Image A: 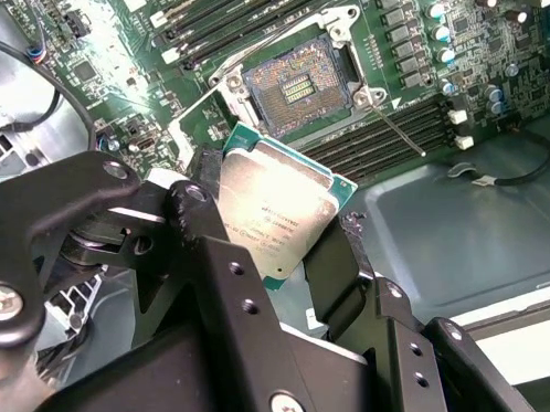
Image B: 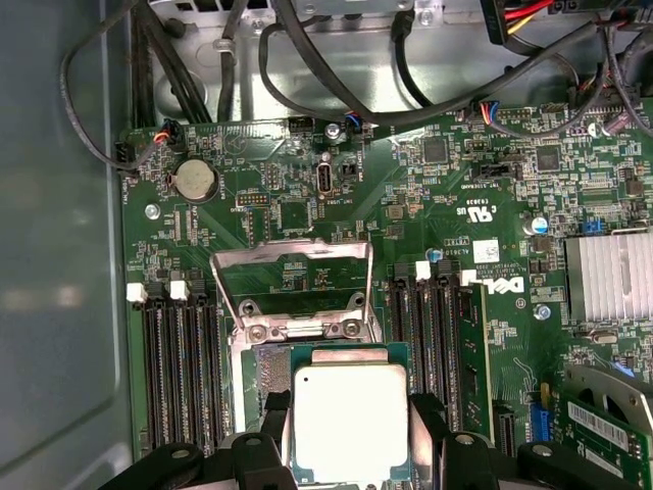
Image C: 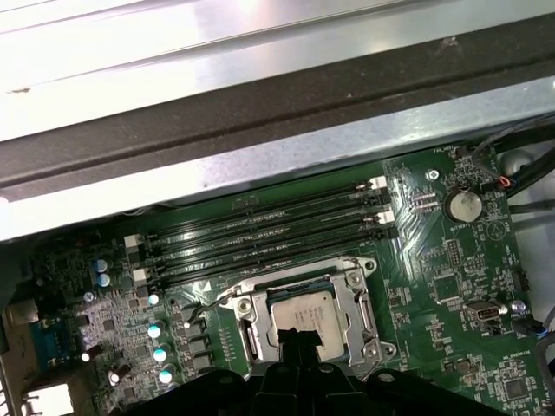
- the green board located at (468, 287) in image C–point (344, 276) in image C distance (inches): 3.2
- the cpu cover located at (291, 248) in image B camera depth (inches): 7.7
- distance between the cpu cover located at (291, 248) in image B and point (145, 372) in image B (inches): 3.8
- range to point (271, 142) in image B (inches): 8.2
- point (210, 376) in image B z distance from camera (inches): 7.9
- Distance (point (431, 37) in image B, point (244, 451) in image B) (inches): 8.8
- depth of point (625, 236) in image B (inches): 7.7
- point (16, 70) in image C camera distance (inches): 8.9
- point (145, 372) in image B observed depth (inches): 7.9
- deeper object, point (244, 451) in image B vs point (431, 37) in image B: point (431, 37) in image B
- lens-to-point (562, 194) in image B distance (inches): 8.1
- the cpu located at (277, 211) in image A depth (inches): 5.8
